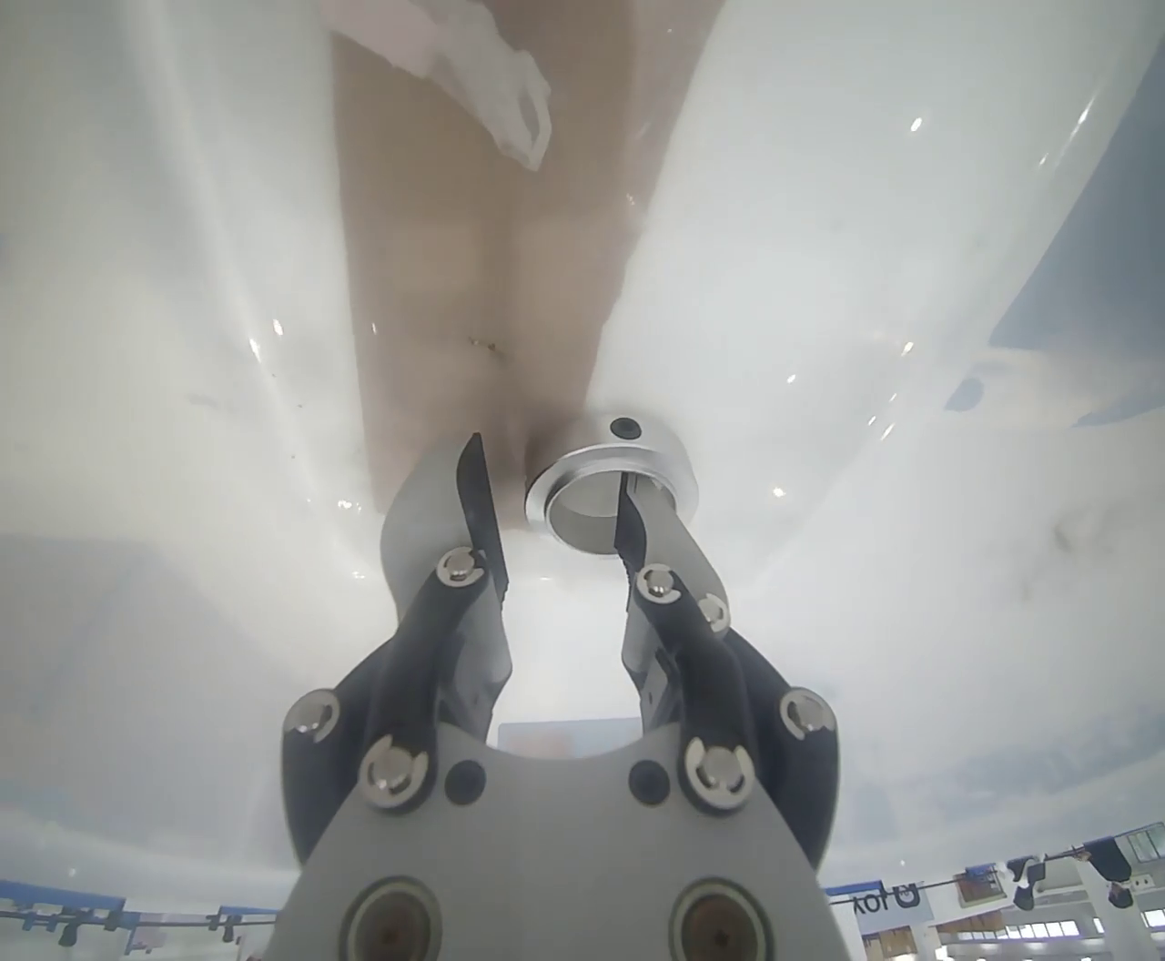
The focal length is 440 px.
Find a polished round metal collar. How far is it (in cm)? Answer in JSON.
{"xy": [576, 465], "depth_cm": 11.7}
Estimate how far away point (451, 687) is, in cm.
7.5
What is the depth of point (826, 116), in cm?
7.5
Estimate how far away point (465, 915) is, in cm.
4.6
